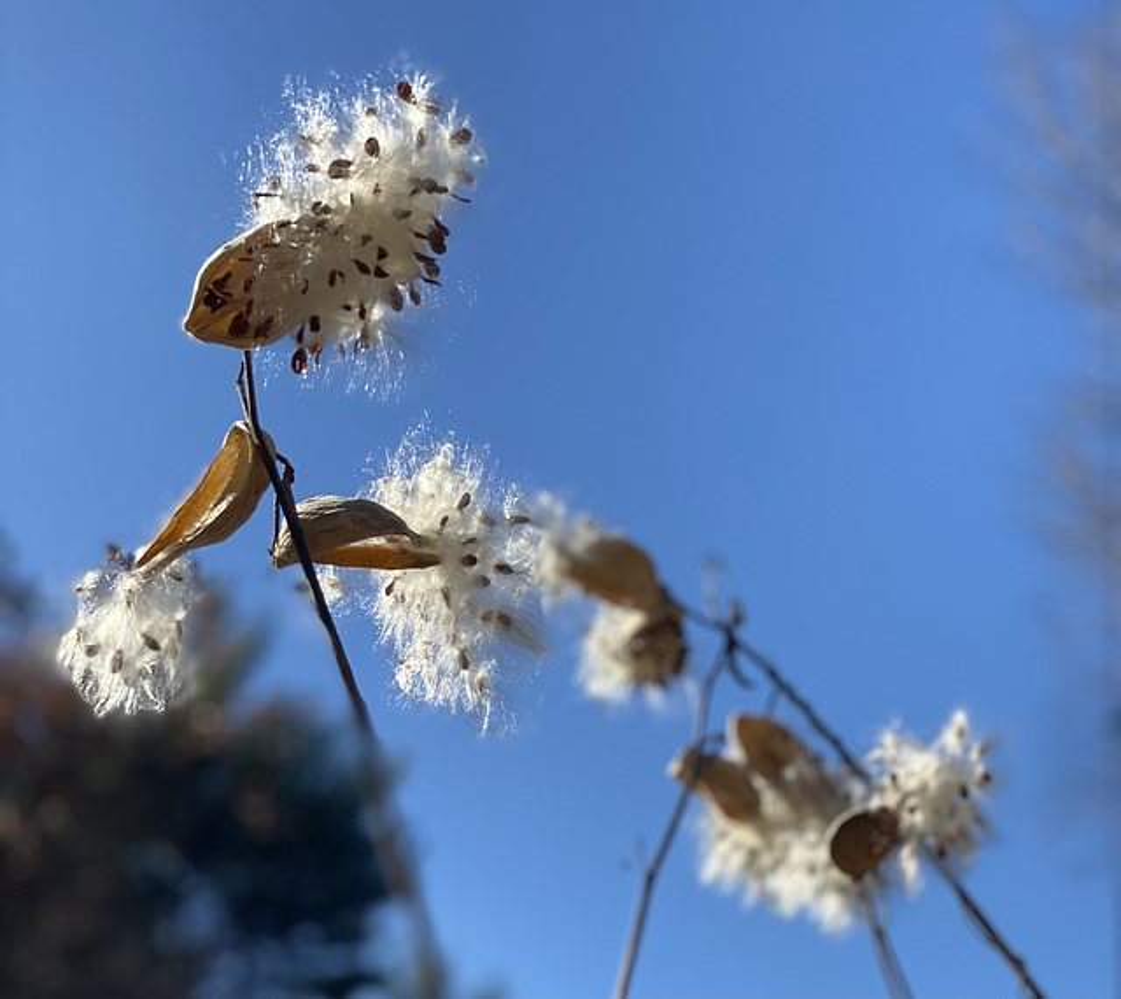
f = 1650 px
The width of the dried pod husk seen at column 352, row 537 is 0.031 meters.
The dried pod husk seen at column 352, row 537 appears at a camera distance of 0.763 meters.
